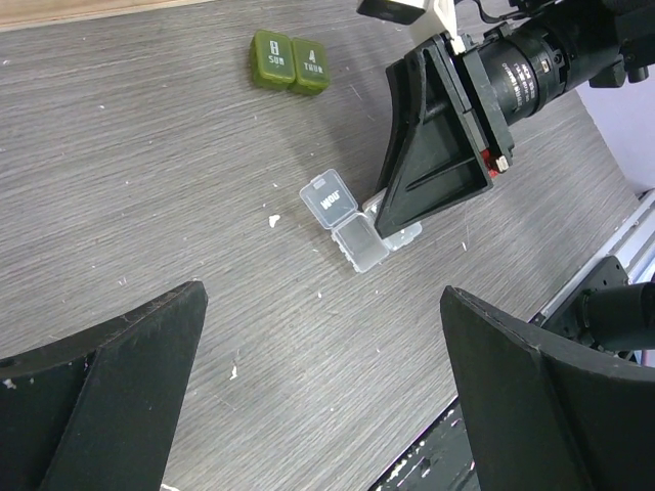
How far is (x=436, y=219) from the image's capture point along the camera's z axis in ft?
1.186

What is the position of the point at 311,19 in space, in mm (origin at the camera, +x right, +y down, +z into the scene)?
(-14, -204, 358)

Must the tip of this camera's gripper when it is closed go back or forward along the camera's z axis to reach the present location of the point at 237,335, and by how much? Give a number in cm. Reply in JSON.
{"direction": "forward", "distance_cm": 10.4}

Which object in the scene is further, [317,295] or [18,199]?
[317,295]

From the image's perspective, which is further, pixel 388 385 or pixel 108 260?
pixel 388 385

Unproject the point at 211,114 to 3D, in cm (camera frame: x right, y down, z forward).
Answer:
(-8.3, -9.6, 28.7)

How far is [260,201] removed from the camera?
0.939 ft

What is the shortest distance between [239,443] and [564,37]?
32.1 cm

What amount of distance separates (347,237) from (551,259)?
0.263 meters

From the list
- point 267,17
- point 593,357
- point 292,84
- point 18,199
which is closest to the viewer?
point 593,357

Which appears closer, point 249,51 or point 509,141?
point 509,141

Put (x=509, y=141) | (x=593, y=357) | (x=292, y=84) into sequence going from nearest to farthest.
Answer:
(x=593, y=357) < (x=509, y=141) < (x=292, y=84)

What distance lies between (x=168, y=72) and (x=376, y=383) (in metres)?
0.266

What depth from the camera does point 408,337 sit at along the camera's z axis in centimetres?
31.4

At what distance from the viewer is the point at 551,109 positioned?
510mm

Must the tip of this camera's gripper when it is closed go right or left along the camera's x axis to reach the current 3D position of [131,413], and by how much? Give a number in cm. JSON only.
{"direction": "left", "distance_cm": 4.4}

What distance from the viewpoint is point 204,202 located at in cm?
26.7

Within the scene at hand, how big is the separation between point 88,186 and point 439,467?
1.004 feet

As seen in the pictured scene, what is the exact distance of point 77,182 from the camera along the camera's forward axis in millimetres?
234

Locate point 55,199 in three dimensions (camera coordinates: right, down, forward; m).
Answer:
(-0.155, -0.027, 0.227)

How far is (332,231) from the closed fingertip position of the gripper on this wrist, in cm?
14.0

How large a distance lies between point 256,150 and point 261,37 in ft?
0.277

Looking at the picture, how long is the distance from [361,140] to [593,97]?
17.44 inches

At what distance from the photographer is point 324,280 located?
293 millimetres

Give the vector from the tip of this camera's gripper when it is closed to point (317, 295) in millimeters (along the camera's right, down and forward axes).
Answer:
(-5, 17, 138)

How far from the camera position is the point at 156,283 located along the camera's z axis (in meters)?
0.240

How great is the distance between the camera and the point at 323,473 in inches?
10.04
